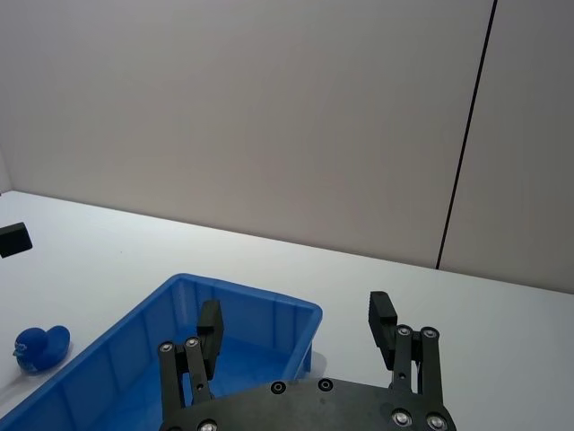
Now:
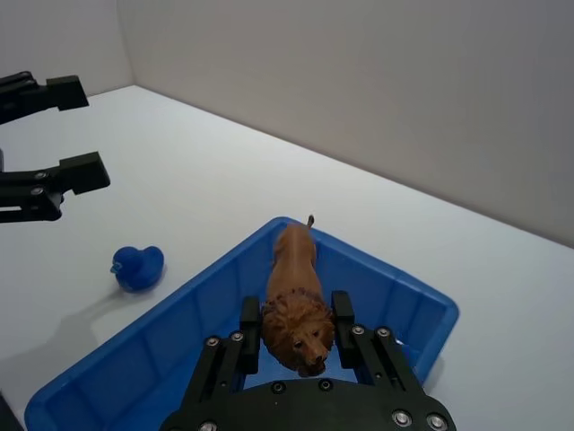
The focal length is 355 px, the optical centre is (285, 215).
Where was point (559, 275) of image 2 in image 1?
[399, 283]
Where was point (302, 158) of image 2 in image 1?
[193, 233]
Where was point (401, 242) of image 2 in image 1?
[284, 283]
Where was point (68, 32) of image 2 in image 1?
out of view
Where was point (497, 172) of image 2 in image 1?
[344, 218]
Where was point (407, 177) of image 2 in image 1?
[283, 234]
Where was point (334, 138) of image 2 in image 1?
[218, 212]
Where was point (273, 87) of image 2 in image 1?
[159, 177]
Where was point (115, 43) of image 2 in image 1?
out of view
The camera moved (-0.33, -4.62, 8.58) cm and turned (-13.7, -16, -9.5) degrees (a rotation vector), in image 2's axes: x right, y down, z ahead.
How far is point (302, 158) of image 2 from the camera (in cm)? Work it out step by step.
Match in image 1: (193, 233)
Lens distortion: small
Corrected for the turn = (193, 233) rotated by (13.7, 16, 9.5) degrees = (299, 141)
Parallax in y = 141 - 158 = -17 px
Pixels from centre = 141 - 215 = -74 px
Depth = (focal length · move down - pixels from centre · move ahead) / parallax = (355 · (-4.62) - (-74) · 8.58) / (-17) = (-1640.1 - (-634.92)) / (-17) = -1005.18 / (-17) = 59.1 cm
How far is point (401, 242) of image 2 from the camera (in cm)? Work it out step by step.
Match in image 1: (284, 283)
Lens distortion: small
Corrected for the turn = (284, 283) rotated by (13.7, 16, 9.5) degrees = (380, 205)
Parallax in y = 205 - 242 = -37 px
Pixels from centre = 205 - 215 = -10 px
Depth = (focal length · move down - pixels from centre · move ahead) / parallax = (355 · (-4.62) - (-10) · 8.58) / (-37) = (-1640.1 - (-85.8)) / (-37) = -1554.3 / (-37) = 42.0 cm
